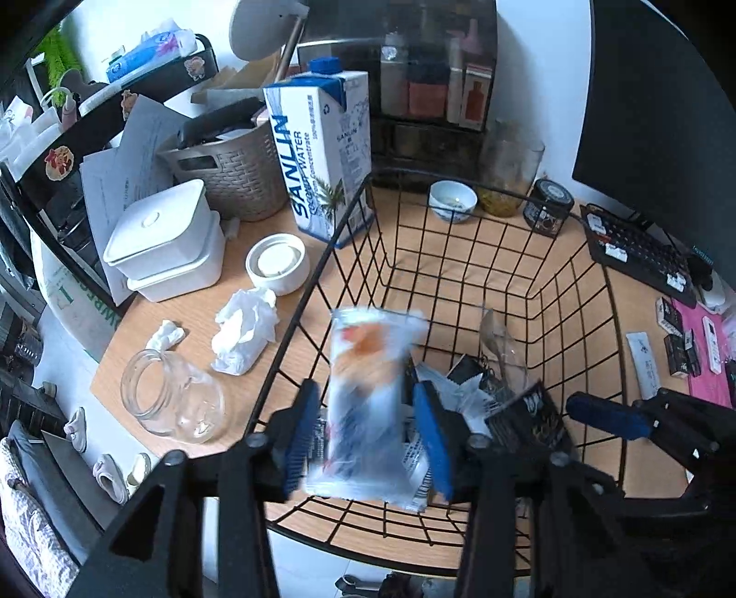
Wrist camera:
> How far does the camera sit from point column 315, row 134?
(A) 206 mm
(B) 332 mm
A
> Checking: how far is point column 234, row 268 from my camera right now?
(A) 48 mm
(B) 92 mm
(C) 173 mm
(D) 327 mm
D
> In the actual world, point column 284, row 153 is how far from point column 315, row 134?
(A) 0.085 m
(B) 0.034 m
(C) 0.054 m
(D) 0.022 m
C
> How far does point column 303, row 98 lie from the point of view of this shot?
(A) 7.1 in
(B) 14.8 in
A
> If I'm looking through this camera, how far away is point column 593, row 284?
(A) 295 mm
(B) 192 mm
A
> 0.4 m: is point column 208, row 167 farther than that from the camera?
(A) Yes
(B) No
B
